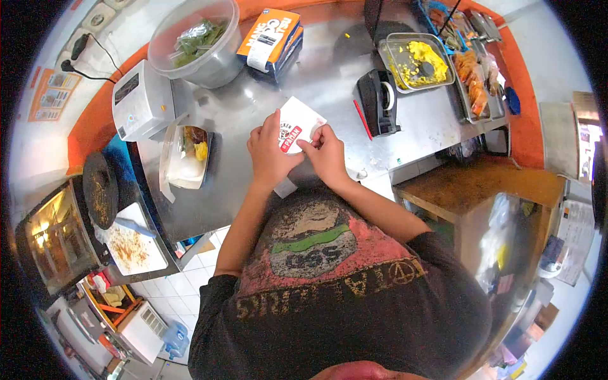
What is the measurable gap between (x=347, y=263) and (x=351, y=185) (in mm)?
190

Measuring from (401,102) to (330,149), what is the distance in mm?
389

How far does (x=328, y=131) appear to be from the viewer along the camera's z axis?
0.394m

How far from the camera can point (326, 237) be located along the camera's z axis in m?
0.281

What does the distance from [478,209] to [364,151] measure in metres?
0.747

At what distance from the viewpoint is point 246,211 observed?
1.293 ft

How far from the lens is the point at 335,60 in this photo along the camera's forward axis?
102.0 centimetres

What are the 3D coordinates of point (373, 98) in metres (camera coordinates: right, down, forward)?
(0.183, -0.246, 0.495)

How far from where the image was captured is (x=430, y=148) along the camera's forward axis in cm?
59.8

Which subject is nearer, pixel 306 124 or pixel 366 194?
pixel 366 194

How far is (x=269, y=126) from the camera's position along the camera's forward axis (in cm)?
41.2

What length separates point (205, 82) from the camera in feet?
1.510

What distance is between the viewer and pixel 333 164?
386mm

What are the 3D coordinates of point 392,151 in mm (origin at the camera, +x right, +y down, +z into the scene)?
(272, -111, 591)

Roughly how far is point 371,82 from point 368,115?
107 mm

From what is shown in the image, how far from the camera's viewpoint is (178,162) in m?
0.533

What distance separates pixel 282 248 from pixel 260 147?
0.745 ft

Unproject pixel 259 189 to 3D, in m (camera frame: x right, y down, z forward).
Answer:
(-0.102, 0.009, 0.396)

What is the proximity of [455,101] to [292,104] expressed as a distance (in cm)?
68.0
